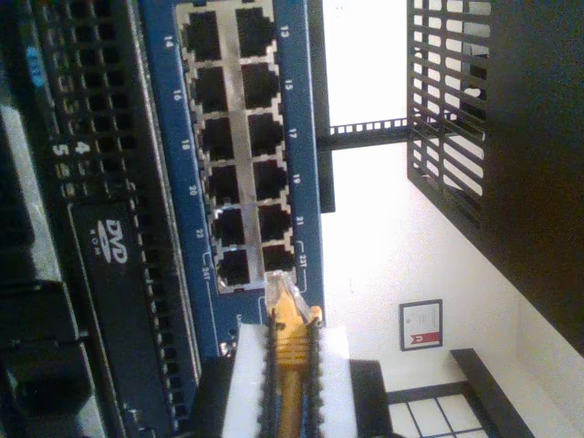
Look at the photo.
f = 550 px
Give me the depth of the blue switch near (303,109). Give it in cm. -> 16.0 centimetres
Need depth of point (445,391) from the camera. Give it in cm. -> 315.0 centimetres
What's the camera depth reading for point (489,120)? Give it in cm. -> 39.0 centimetres
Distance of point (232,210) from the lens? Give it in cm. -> 16.9 centimetres
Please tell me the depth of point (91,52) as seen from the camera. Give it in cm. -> 13.7 centimetres
